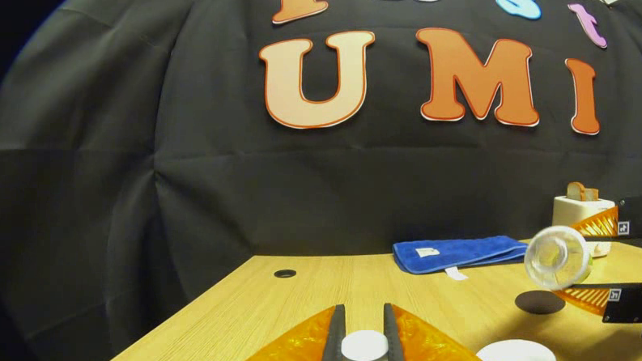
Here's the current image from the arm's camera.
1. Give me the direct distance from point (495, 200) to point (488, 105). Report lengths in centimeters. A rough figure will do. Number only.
30
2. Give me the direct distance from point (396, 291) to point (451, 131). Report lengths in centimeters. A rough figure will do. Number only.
47
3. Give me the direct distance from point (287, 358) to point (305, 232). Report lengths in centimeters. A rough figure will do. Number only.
63
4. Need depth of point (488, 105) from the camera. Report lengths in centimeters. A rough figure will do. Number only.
56
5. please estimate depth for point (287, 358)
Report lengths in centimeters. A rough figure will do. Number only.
8
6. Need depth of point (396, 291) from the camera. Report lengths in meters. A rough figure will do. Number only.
0.45
